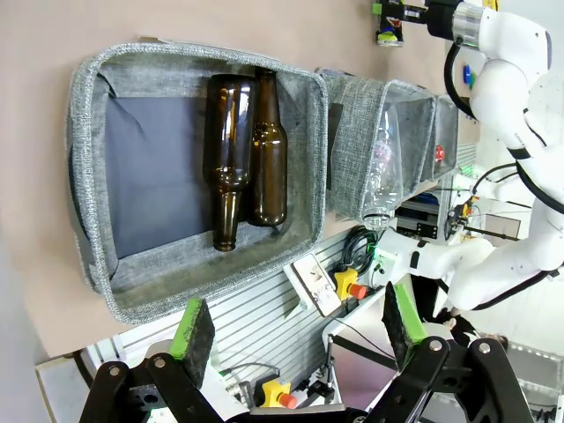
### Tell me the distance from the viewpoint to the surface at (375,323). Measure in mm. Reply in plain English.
From the viewpoint of this photo, the surface at (375,323) is 998 mm away.

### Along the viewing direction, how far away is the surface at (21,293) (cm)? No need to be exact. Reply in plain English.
The surface at (21,293) appears at a camera distance of 22 cm.

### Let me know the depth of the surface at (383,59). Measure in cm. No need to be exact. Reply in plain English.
From the lens, the surface at (383,59) is about 61 cm away.

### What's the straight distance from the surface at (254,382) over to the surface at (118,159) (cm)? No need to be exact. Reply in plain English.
The real-world distance between the surface at (254,382) and the surface at (118,159) is approximately 67 cm.

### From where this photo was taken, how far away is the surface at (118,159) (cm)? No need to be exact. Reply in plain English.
The surface at (118,159) lies at roughly 27 cm from the camera.

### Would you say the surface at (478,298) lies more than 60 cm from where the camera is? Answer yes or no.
yes

